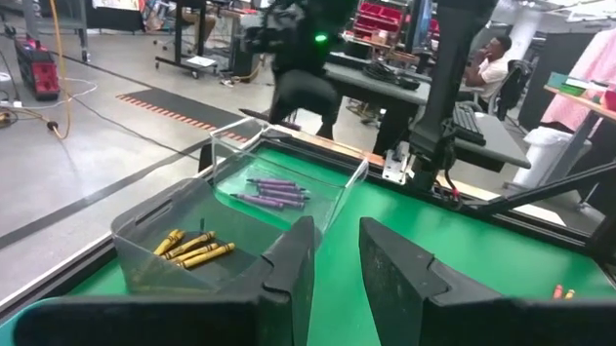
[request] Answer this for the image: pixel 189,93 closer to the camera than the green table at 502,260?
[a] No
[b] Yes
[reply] [a]
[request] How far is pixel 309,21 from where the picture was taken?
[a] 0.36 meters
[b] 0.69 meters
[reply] [a]
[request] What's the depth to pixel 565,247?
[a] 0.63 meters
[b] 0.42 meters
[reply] [a]
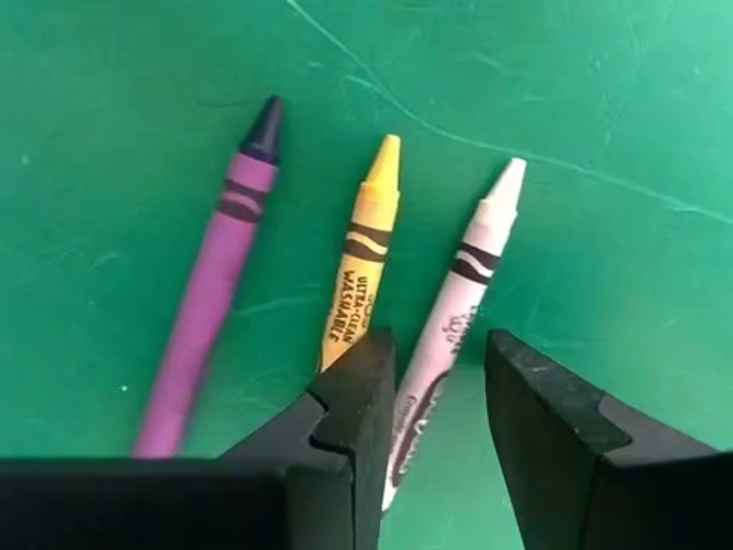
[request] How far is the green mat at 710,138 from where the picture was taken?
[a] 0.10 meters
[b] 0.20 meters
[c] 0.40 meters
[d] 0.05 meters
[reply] [a]
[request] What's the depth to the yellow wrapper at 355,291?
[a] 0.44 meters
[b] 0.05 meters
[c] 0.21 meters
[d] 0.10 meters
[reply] [d]
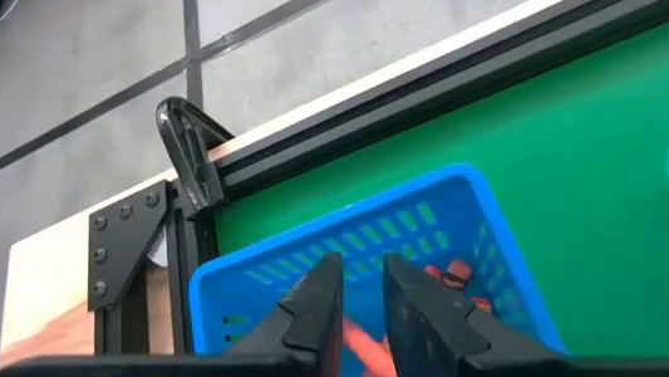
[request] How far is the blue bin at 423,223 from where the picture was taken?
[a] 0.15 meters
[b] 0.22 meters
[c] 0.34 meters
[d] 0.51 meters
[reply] [a]
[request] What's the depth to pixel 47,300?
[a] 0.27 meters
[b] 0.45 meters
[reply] [a]
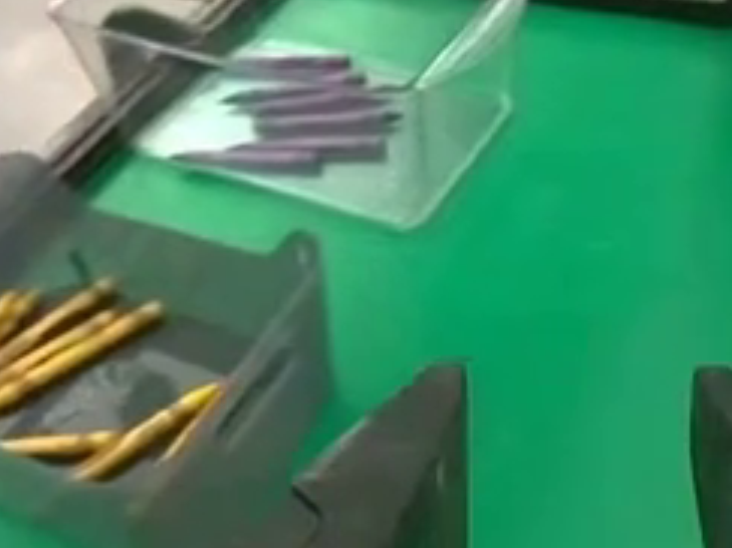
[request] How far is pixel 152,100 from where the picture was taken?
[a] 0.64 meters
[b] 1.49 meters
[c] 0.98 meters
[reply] [a]
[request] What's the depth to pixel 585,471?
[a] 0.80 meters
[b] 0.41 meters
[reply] [b]
